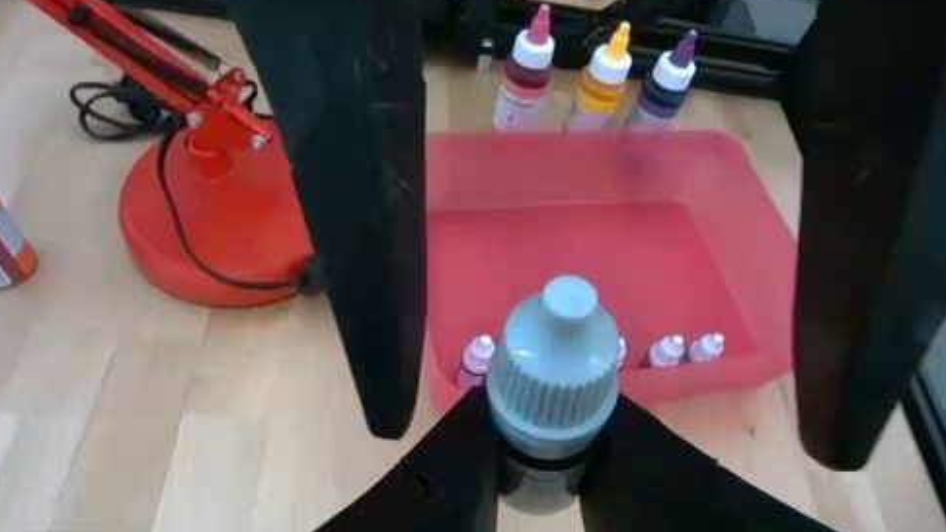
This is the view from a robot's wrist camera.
Query: If this photo were converted to a disparity image with closer points shown lighter, which would be darker, the red-bodied bottle located at x=525, y=80 or the white cap located at x=551, y=382?
Result: the red-bodied bottle
Query: Pulled directly away from the camera, would the red-bodied bottle located at x=525, y=80 lead the way ahead of the white cap located at x=551, y=382?
Result: yes
Query: Cropping away the lower part of the picture bit by bit, which of the red-bodied bottle located at x=525, y=80 or the white cap located at x=551, y=382 is the last to remain?
Result: the red-bodied bottle
